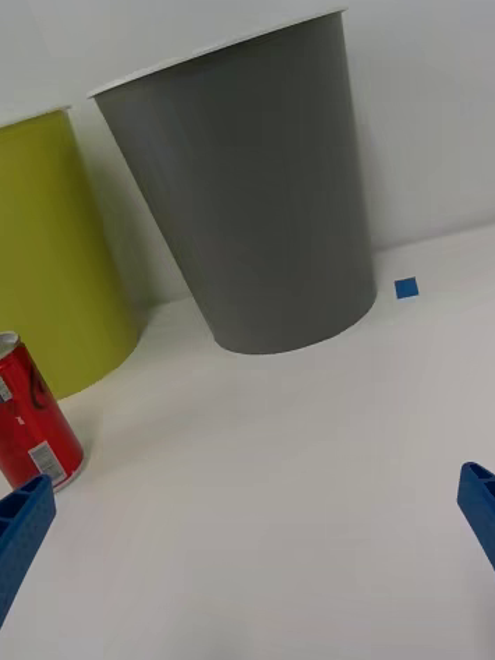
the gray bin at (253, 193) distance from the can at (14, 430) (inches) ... 8.8
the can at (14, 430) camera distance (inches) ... 13.7
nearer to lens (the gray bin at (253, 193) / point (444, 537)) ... point (444, 537)
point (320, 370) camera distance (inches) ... 16.2
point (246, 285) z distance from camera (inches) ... 16.8
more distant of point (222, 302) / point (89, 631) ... point (222, 302)
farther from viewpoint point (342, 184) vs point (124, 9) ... point (124, 9)
